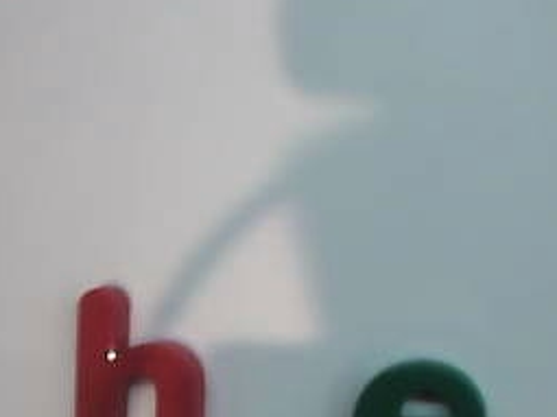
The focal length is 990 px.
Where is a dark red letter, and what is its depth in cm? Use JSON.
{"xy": [110, 365], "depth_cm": 16.3}
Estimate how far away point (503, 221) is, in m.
0.161
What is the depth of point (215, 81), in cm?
16.3
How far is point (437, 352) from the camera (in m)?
0.163
